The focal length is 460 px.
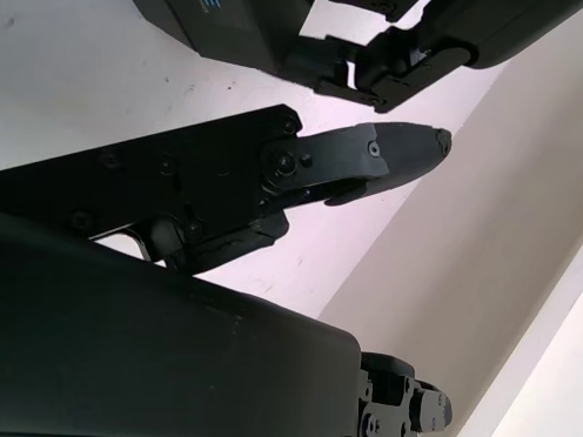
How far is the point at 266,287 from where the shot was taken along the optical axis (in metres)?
0.479

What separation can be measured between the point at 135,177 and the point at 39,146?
160 mm

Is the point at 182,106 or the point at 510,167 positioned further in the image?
the point at 510,167

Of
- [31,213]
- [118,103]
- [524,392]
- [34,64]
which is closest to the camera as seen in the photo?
[31,213]

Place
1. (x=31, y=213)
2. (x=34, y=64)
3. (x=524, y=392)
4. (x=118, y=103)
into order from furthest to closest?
(x=524, y=392) → (x=118, y=103) → (x=34, y=64) → (x=31, y=213)

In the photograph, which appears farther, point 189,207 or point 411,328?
point 411,328

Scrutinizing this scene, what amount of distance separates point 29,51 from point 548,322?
648 mm

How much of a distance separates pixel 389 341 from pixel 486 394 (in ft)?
0.493

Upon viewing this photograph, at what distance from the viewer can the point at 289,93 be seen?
1.087ft

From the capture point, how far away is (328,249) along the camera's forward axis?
558 millimetres

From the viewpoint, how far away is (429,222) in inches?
27.30

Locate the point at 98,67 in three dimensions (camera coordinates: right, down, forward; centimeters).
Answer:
(-8.7, -6.8, 21.3)

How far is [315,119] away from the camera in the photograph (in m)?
0.377

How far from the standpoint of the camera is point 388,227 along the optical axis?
0.684 meters

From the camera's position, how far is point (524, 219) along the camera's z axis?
0.705 metres

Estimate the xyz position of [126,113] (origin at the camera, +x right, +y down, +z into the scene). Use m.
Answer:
(-0.082, -0.053, 0.237)

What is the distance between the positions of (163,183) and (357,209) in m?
0.491

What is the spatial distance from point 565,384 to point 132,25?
2.293 feet

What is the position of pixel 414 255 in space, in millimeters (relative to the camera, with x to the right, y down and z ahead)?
(186, 56, 689)

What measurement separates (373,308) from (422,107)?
300 mm

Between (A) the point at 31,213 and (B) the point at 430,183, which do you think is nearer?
(A) the point at 31,213

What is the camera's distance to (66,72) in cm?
20.4

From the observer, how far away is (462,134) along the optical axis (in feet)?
2.310
